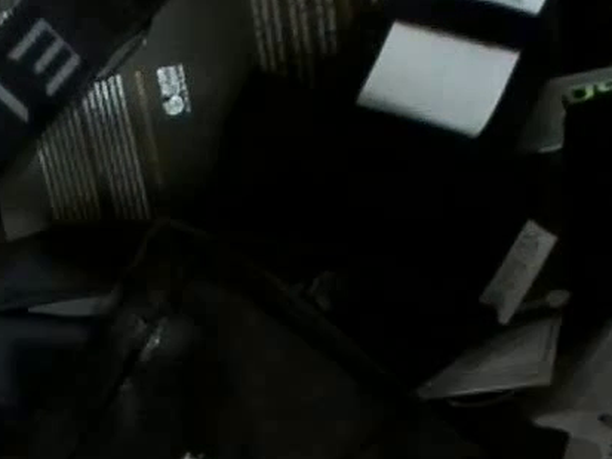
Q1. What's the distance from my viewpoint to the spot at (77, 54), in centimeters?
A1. 28.0 centimeters

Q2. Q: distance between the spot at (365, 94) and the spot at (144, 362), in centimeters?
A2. 9.1 centimeters

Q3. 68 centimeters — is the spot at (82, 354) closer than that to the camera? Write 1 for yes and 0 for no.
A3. 1

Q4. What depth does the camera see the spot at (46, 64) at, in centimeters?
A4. 27.7 centimeters

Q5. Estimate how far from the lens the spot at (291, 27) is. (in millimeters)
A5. 294 millimeters

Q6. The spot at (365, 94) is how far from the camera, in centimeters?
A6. 28.8 centimeters

